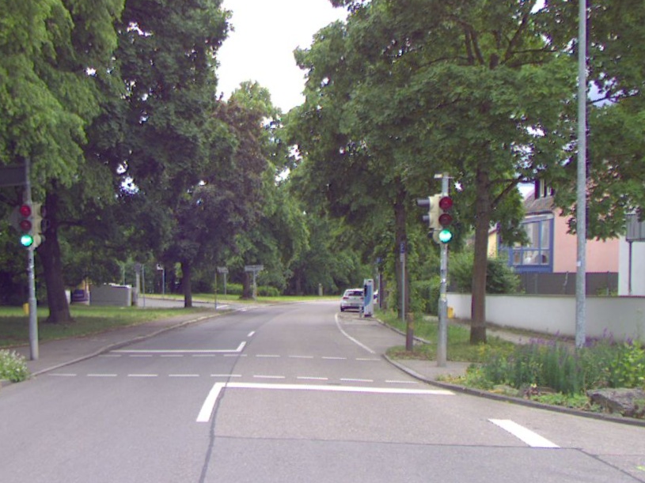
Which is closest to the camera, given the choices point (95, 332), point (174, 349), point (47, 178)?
point (47, 178)

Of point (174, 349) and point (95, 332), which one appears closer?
point (174, 349)

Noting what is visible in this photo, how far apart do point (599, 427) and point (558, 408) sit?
133 centimetres

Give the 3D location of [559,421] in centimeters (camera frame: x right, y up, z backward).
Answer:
(240, -182, -882)

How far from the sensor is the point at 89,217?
83.5ft

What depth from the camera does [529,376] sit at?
11522mm

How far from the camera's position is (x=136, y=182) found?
26121 millimetres

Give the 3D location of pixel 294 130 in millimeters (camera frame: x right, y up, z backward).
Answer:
(-1176, 4143, -30893)

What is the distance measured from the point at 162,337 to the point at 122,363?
8.03m

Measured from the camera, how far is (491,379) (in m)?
11.5

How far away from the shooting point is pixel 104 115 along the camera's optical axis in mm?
19059

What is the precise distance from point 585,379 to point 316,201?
2260 centimetres

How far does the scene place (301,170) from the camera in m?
33.7

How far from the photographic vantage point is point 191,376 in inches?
473

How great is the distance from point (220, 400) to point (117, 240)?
57.2 feet

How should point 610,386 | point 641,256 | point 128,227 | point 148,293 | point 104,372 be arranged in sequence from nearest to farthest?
point 610,386 → point 104,372 → point 128,227 → point 641,256 → point 148,293

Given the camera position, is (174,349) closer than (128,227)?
Yes

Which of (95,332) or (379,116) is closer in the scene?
(379,116)

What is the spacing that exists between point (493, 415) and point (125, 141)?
1396 centimetres

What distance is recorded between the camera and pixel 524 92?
15.0 m

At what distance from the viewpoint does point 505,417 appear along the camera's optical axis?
352 inches

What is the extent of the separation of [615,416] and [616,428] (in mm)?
993

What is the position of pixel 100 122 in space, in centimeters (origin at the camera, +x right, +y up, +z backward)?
(-548, 285, -1888)
